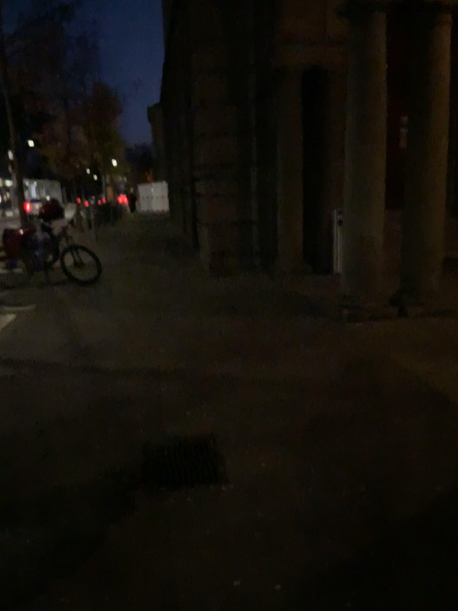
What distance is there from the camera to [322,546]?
215 centimetres

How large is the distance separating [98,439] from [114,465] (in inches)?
13.4

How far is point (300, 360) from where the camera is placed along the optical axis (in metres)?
4.38

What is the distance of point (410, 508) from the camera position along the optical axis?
7.74ft

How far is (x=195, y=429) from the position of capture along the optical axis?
3.32 meters

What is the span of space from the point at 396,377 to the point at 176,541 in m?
2.28

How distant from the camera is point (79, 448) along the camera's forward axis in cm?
306

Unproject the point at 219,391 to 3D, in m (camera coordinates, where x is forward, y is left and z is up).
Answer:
(3.85, 0.06, -0.70)

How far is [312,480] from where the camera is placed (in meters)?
2.65

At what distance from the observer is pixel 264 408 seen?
11.6 ft

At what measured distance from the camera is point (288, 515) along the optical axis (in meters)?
2.37

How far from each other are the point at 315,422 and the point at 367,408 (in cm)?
40

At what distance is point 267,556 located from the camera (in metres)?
2.12

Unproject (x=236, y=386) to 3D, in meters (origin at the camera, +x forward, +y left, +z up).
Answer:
(3.91, -0.06, -0.67)

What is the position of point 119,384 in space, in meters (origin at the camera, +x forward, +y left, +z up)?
(4.01, 0.85, -0.67)
